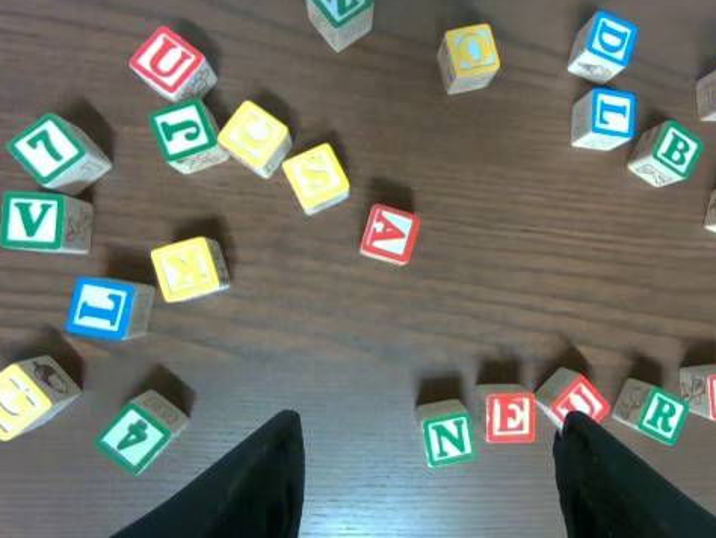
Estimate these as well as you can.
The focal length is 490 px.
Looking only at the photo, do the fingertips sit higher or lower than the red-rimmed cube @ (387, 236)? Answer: lower
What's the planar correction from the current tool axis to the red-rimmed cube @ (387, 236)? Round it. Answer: 2 cm left, then 4 cm down
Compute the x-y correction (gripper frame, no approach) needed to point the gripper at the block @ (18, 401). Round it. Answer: 21 cm left, then 10 cm down
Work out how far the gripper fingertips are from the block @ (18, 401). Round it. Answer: around 27 cm
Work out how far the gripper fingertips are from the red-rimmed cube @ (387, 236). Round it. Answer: around 20 cm
